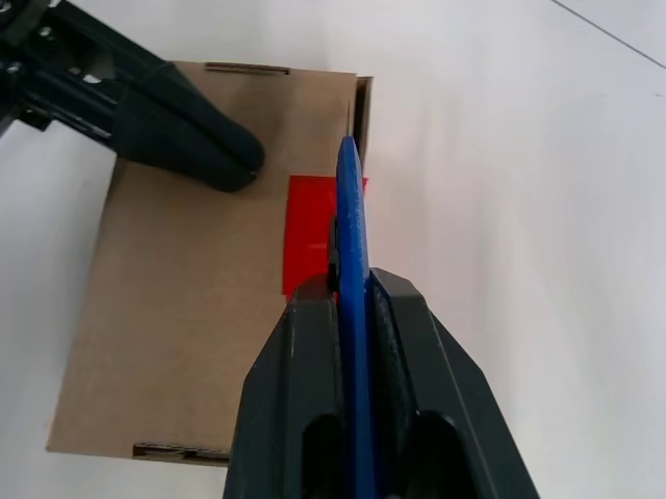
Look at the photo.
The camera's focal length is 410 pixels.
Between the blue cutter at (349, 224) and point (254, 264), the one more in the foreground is the blue cutter at (349, 224).
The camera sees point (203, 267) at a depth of 13.7 centimetres.
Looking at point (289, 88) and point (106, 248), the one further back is point (289, 88).
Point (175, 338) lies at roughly 12.9 centimetres from the camera.
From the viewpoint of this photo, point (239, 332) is 13.1 centimetres away.
